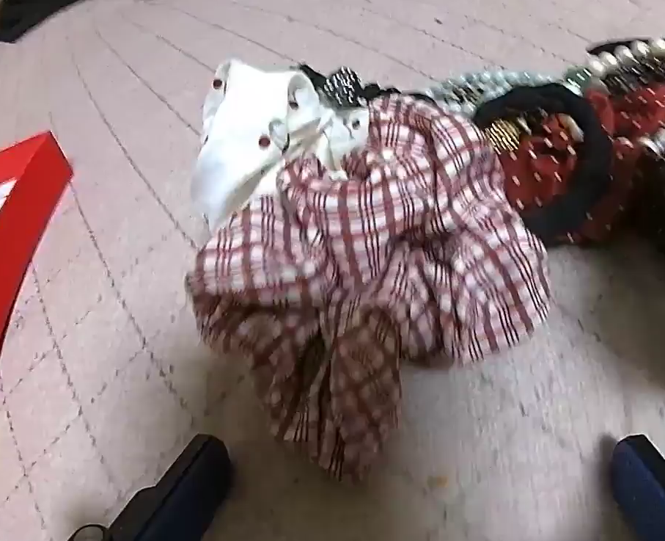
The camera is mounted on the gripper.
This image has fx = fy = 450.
(1) How much more depth does the point at (593, 232) have than the point at (532, 424)? (Unit: millimeters)
Solution: 22 mm
(2) If I'm looking through this camera, how far away is the point at (161, 139)? (Unit: millimeters)
Solution: 206 mm
(3) How far away from the viewer does the point at (114, 469) sit? (Unit: millimeters)
Solution: 110 mm
(4) Roughly how far is the point at (532, 424) from the point at (287, 456) in the actual scene? (Unit: millimeters)
Solution: 62 mm
(5) In this picture, how far from the camera is the point at (503, 484)? (Unit: millimeters)
Solution: 91 mm
(6) How far does the camera sit from the point at (441, 419)? (Unit: millimeters)
Solution: 104 mm
